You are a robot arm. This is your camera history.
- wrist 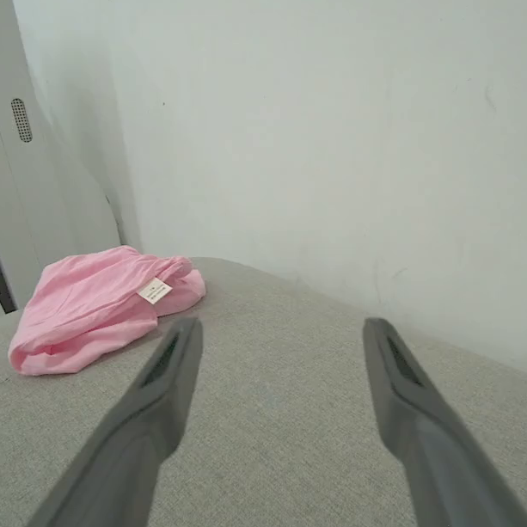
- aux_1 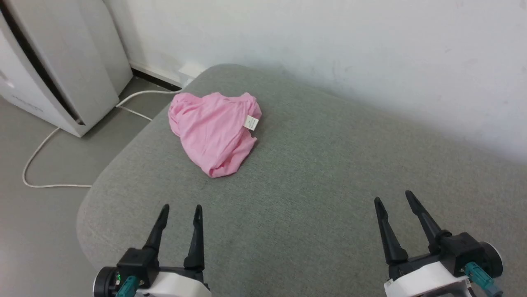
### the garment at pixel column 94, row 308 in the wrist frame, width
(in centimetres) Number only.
18.1

